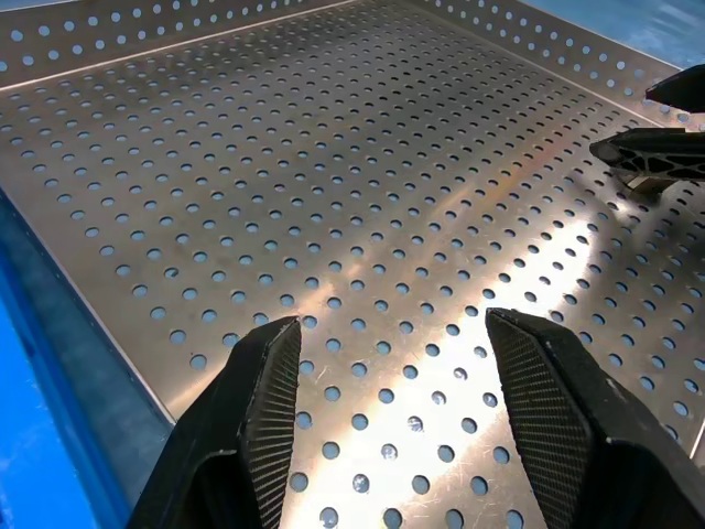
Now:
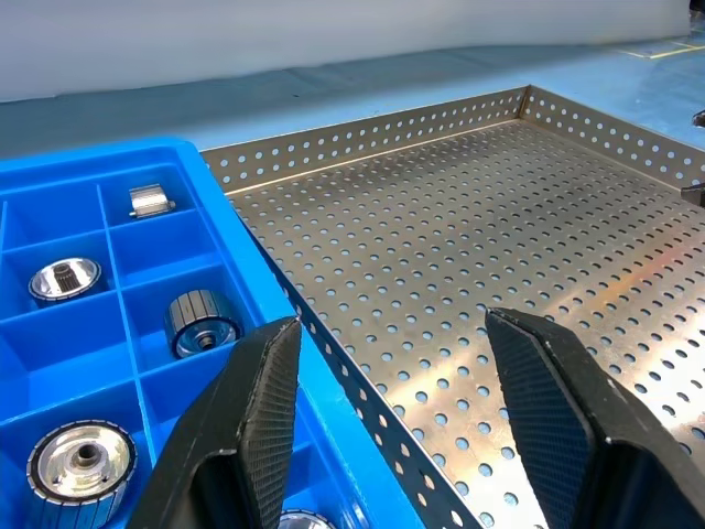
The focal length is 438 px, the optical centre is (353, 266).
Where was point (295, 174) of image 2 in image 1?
[89, 65]
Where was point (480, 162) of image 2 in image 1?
[333, 43]
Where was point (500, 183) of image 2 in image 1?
[355, 68]
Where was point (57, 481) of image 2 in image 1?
out of view
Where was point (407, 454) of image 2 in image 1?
hidden
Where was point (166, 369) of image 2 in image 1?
out of view
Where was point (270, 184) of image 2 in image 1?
[52, 80]
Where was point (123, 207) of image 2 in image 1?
out of view
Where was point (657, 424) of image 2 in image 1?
on the gripper
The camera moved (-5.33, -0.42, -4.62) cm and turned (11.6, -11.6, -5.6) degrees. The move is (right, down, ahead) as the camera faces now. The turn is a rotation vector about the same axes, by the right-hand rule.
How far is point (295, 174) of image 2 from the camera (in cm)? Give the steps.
Same point in image 1: (89, 65)
Lens distortion: small
Without the rotation = (89, 65) rotated by (-11.6, 11.6, 5.6) degrees = (224, 160)
Parallax in x = 224 − 295 = -71 px
Pixels from centre = 224 − 353 = -129 px
Depth = (focal length × move right − pixels from centre × move ahead) / parallax = (438 × (-5.33) − (-129) × (-4.62)) / (-71) = (-2334.54 − 595.98) / (-71) = -2930.52 / (-71) = 41.3 cm
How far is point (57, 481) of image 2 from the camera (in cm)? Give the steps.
Same point in image 1: out of view, so can't triangulate
Depth by eye ≈ 14.8 cm
